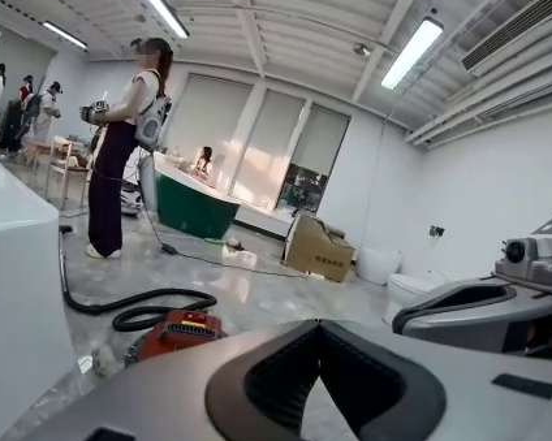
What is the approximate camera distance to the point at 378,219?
3.209 m

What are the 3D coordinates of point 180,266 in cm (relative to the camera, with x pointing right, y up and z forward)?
(-80.1, -36.9, 159.0)

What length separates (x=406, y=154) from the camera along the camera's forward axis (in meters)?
3.040

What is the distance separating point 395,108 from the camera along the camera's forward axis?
8.990 feet

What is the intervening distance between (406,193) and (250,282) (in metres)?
3.125

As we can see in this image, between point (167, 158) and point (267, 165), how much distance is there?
1.817 metres

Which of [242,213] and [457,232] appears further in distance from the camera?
[242,213]

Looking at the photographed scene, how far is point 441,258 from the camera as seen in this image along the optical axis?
1870 millimetres

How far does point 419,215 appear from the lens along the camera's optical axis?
2610 millimetres

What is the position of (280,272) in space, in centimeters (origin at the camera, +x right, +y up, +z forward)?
(4.1, -57.2, 213.1)

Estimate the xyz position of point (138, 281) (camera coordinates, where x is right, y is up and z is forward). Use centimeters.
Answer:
(-92.3, -39.0, 119.3)

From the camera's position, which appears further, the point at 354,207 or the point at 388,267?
the point at 354,207

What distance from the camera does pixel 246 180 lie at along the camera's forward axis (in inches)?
144.85

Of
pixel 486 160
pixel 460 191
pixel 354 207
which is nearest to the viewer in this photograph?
pixel 486 160

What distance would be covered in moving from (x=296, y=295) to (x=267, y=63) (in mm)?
3775

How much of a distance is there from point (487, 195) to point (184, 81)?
5416mm

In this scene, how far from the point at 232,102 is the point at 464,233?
4337 millimetres

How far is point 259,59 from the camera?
110.27 inches

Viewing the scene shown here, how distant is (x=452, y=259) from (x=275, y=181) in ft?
9.989

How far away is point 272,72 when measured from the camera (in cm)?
306.6

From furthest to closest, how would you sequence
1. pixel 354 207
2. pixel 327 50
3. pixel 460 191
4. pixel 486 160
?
pixel 354 207 → pixel 327 50 → pixel 460 191 → pixel 486 160

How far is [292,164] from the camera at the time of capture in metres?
3.587

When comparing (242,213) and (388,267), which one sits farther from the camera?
(242,213)
